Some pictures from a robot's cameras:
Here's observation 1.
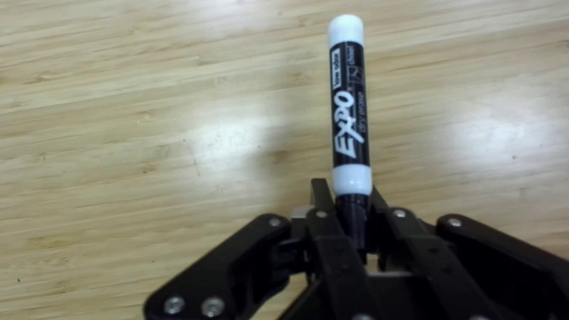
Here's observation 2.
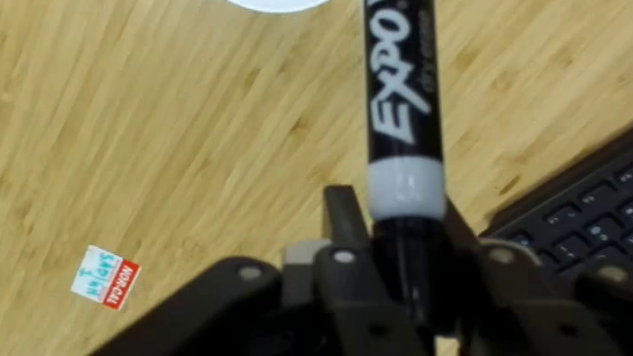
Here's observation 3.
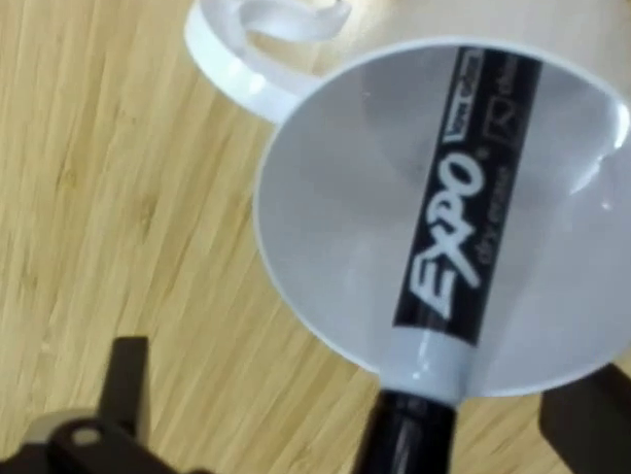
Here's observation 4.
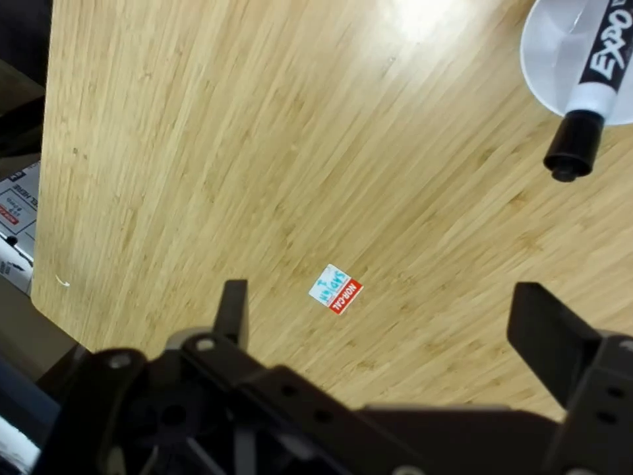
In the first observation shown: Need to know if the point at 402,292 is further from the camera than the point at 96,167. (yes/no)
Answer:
No
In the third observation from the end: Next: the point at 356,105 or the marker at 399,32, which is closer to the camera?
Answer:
The marker at 399,32
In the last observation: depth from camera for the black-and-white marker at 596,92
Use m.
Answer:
0.203 meters
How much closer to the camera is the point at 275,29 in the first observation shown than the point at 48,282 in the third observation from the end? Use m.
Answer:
0.244 meters
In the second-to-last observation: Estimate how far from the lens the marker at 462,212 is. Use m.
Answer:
0.148 meters
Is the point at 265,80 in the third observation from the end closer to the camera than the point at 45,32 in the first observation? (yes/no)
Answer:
No
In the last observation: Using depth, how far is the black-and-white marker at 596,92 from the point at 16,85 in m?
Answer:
1.628 meters
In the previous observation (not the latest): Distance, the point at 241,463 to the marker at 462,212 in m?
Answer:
0.204 meters
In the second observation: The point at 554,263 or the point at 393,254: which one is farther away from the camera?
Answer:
The point at 554,263
